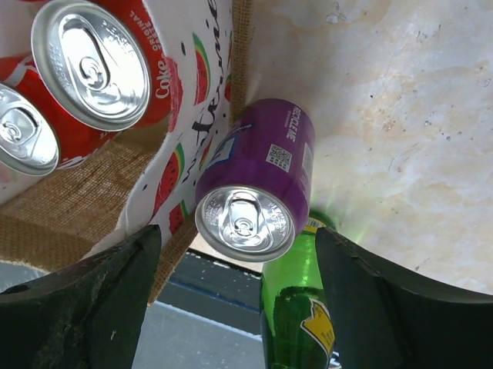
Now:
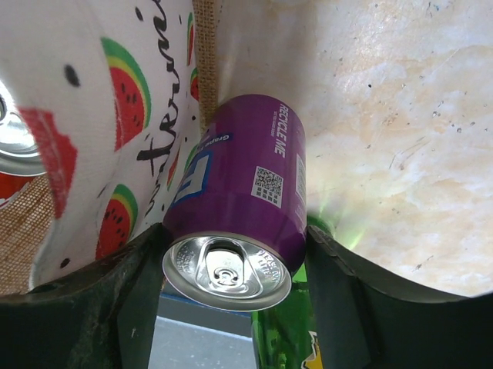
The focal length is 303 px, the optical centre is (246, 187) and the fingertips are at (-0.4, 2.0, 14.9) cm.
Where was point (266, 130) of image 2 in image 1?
[281, 122]
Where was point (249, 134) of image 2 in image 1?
[268, 124]
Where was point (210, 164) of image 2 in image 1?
[236, 143]
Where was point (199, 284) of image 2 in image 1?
[221, 236]
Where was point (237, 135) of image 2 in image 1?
[258, 124]
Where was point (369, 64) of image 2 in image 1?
[370, 78]
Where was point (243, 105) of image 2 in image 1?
[264, 105]
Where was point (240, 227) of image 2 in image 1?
[257, 183]
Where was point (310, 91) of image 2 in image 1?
[320, 99]
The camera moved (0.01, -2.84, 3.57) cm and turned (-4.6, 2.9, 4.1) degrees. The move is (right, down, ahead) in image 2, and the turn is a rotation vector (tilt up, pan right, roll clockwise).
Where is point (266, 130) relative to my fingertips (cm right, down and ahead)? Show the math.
Match in image 1: (281, 122)
Lens distortion: small
Without the rotation = (281, 122) rotated by (4.6, -2.9, -4.1) degrees = (260, 95)
Parallax in y = 95 - 130 = -35 px
Pixels from centre = 95 - 187 = -92 px
Depth = (focal length * move down - pixels from centre * move ahead) / parallax = (303 * (-2.84) - (-92) * 3.57) / (-35) = (-860.52 - (-328.44)) / (-35) = -532.08 / (-35) = 15.2 cm
Right of the camera = (x - centre x) * depth / focal length = (266 - 246) * 15.2 / 303 = 1.0 cm
Down from the camera = (y - centre y) * depth / focal length = (130 - 187) * 15.2 / 303 = -2.9 cm
Offset = (right, down, depth) - fingertips = (1.0, -2.9, 15.2) - (-0.4, 2.0, 14.9) = (1.4, -4.9, 0.3) cm
Would the fingertips close on that exact spot? no
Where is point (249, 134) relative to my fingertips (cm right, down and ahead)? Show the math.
Match in image 1: (268, 124)
Lens distortion: small
Without the rotation = (268, 124) rotated by (4.6, -2.9, -4.1) degrees = (247, 97)
Parallax in y = 97 - 134 = -37 px
Pixels from centre = 97 - 187 = -90 px
Depth = (focal length * move down - pixels from centre * move ahead) / parallax = (303 * (-2.84) - (-90) * 3.57) / (-37) = (-860.52 - (-321.3)) / (-37) = -539.22 / (-37) = 14.6 cm
Right of the camera = (x - centre x) * depth / focal length = (249 - 246) * 14.6 / 303 = 0.1 cm
Down from the camera = (y - centre y) * depth / focal length = (134 - 187) * 14.6 / 303 = -2.6 cm
Offset = (right, down, depth) - fingertips = (0.1, -2.6, 14.6) - (-0.4, 2.0, 14.9) = (0.5, -4.6, -0.3) cm
Would the fingertips close on that exact spot? no
